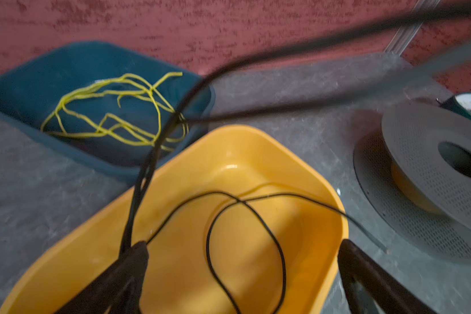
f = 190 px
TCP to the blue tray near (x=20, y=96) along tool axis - 7.3 inches
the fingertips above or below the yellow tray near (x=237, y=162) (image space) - Below
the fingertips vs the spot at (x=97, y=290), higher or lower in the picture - Higher
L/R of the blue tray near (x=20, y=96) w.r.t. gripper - Left
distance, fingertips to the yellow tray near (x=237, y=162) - 6.5 inches
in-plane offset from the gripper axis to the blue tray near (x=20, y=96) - Left by 11.0 inches; up by 1.0 inches
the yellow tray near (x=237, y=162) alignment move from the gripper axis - Left by 0.1 inches; down by 2.0 inches
